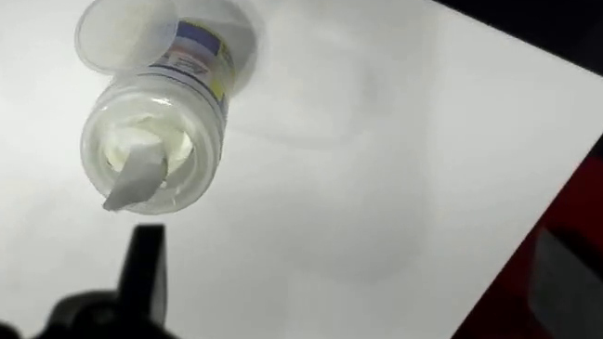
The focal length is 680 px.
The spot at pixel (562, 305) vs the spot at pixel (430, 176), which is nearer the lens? spot at pixel (562, 305)
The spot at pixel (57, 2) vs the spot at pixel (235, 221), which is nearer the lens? spot at pixel (57, 2)
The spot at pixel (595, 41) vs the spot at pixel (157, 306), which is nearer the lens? spot at pixel (157, 306)
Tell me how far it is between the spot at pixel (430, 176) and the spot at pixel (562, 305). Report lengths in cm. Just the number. 63.4
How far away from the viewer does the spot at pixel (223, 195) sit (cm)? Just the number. 78.1
